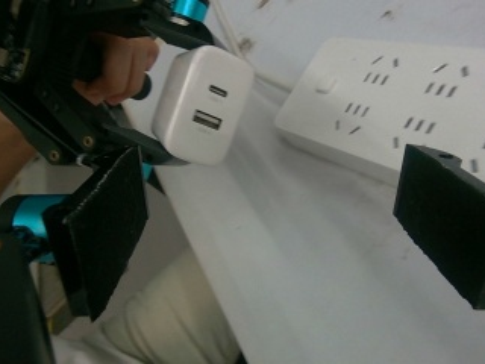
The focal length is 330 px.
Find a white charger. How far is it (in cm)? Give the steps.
Position in the image: (211, 78)
Opposite edges: (183, 159), (220, 48)
Size in the image = √((220 - 183)² + (159 - 48)²) = 117 px
True size ≈ 4.7 cm
Distance = focal length × true size / size in the image = 330 × 4.7 / 117 = 13.3 cm
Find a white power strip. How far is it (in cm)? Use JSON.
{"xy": [472, 102], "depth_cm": 17.9}
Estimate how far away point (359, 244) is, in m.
0.210
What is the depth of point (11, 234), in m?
0.069
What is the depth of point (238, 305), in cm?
24.1
